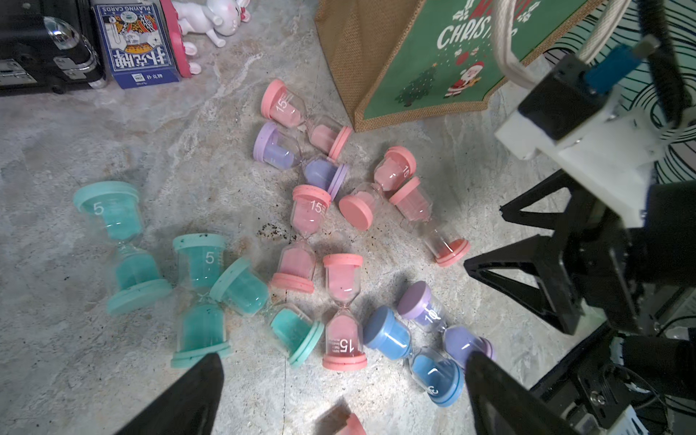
[request] Need to align with the white rabbit figurine at (218, 15): what's my horizontal and vertical correction (mm)? Leave out the unit. Count right and down as positive.
[reply] -146, -162
[request] Need to align with the bag at (409, 52): what's my horizontal and vertical correction (mm)? Leave out the unit. Positive means right and down.
[reply] 67, -120
[request] Going 400 mm along the direction the fingers point: short of the white rabbit figurine at (218, 15) still?
[reply] No.
